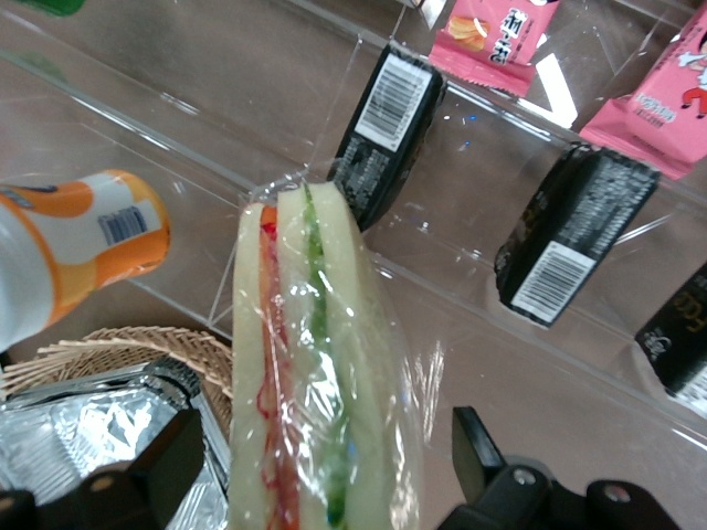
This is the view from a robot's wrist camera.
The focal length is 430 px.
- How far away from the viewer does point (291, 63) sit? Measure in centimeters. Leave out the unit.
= 30.8
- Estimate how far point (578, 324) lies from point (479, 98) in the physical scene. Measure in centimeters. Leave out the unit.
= 18.0
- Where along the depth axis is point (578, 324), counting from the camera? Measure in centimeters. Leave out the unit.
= 31.8
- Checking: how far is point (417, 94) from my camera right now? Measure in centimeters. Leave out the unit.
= 16.4
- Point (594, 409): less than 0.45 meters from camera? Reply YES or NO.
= YES
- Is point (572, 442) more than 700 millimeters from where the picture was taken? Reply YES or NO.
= NO
